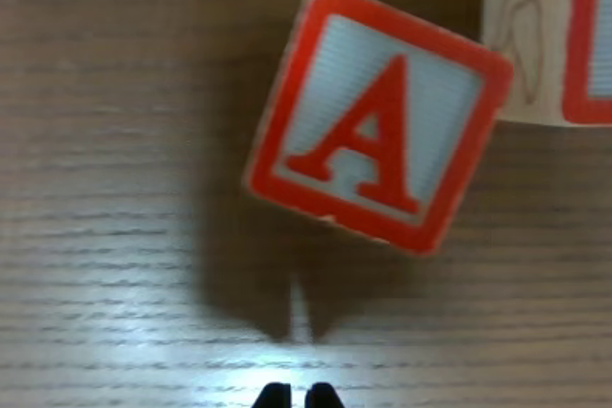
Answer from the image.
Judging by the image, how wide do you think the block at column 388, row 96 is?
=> around 3.0 cm
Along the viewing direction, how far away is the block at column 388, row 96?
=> around 6.8 cm
